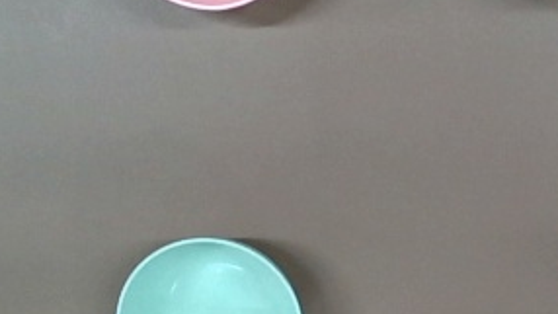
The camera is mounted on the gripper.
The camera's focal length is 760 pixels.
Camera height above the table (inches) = 22
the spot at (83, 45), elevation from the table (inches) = 0
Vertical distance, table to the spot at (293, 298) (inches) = 1
